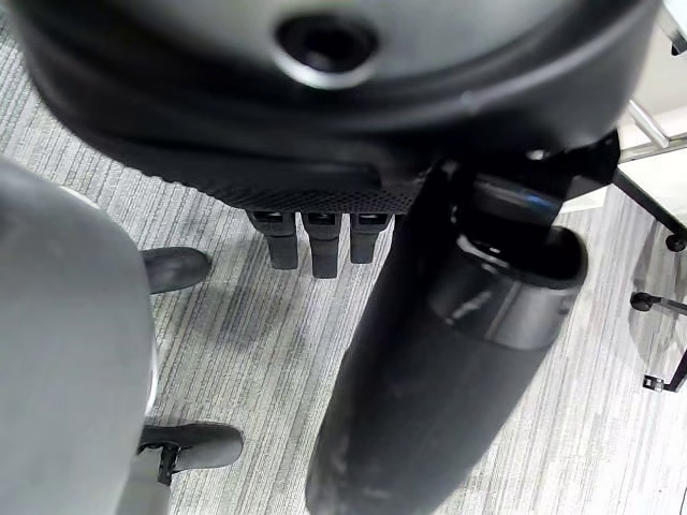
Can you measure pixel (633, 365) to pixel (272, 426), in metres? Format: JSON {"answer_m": 1.124}
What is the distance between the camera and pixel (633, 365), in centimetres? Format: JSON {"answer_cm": 103.5}
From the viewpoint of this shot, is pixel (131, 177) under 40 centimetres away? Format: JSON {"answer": false}
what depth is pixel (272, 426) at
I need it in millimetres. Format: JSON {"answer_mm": 616}
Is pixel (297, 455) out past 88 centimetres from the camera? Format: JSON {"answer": false}
